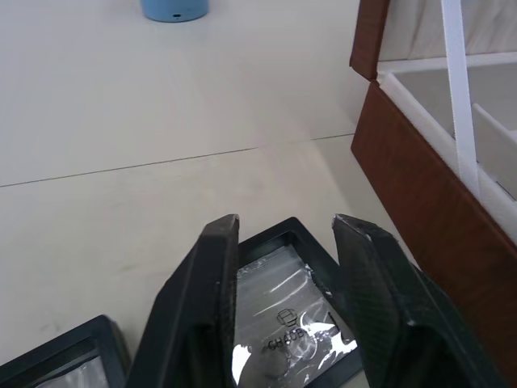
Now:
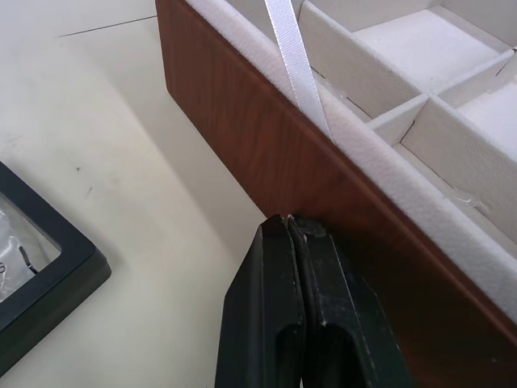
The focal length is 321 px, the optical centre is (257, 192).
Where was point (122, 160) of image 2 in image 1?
hidden
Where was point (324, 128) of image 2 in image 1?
moved
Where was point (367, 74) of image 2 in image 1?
out of view
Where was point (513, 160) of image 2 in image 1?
out of view
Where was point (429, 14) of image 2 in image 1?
out of view
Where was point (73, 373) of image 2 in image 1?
out of view
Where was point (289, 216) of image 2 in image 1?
on the gripper
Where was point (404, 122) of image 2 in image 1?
out of view
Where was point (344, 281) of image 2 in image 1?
on the gripper
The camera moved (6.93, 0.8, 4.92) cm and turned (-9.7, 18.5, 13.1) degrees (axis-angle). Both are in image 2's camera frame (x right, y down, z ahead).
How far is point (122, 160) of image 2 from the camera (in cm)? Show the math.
Match in image 1: hidden, so can't triangulate
Depth ≈ 13.0 cm
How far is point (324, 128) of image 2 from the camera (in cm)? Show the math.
Match in image 1: it moved, so can't triangulate
Depth ≈ 7.5 cm
